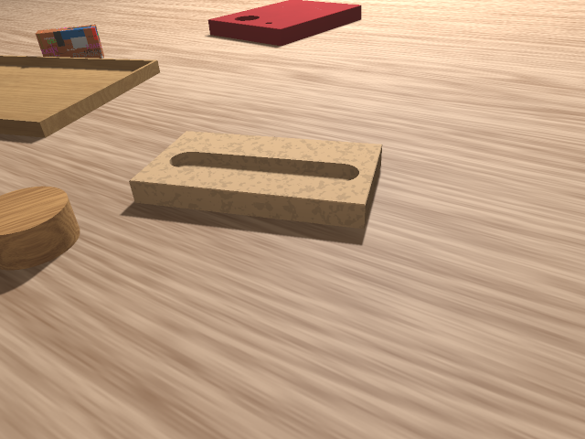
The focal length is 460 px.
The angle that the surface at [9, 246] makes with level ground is 90°.
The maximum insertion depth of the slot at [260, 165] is 0.7 cm.
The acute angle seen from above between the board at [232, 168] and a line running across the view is 16°.
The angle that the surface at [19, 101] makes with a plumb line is 90°.
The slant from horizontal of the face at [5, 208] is 0°.
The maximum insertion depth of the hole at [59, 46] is 0.4 cm.
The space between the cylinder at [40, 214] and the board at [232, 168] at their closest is 3.4 cm.
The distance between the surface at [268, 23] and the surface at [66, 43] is 25.1 cm.
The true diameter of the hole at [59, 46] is 1.8 cm.
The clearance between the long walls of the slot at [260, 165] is 2.2 cm.
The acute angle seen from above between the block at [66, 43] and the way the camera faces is 76°.
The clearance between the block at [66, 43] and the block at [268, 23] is 15.1 cm.
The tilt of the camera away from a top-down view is 56°.
